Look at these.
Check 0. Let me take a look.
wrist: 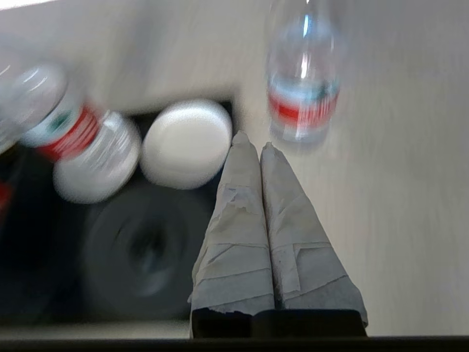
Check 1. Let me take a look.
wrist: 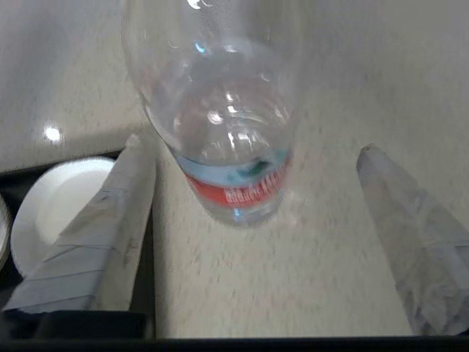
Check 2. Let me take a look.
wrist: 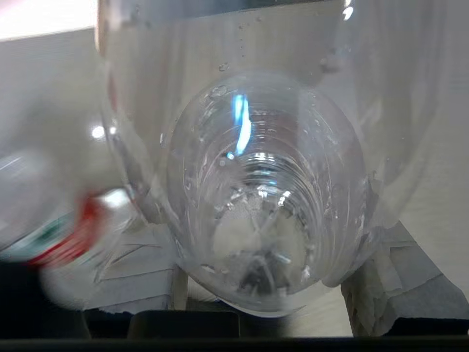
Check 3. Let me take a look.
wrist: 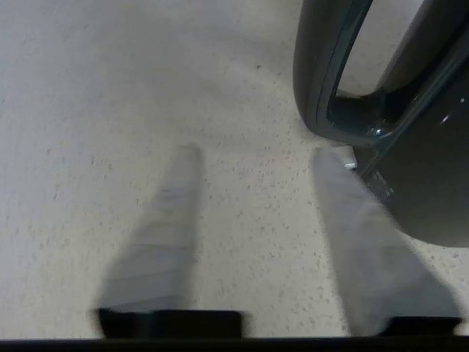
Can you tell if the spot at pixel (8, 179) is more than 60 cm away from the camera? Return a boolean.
False
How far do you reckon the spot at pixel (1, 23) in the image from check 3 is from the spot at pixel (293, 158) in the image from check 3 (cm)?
approx 34.2 cm
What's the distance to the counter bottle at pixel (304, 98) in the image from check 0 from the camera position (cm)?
That's 24.4 cm.
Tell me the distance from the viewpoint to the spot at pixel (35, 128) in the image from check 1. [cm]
Close to 28.0 cm.
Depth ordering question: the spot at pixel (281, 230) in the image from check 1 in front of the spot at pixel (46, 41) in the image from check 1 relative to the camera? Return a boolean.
True
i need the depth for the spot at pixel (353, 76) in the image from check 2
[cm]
It's roughly 33.1 cm from the lens.
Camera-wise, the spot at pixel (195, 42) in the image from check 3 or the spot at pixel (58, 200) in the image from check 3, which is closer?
The spot at pixel (58, 200) in the image from check 3, I think.
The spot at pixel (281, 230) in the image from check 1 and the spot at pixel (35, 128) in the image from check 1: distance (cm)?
Roughly 23.6 cm in a straight line.
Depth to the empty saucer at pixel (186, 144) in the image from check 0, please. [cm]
Depth: 34.9 cm.
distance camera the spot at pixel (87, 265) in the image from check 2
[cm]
About 24.7 cm.
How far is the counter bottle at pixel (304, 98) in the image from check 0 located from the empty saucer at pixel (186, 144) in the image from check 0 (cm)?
Looks like 15.2 cm.
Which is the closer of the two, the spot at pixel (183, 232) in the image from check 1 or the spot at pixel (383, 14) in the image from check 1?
Should be the spot at pixel (183, 232) in the image from check 1.
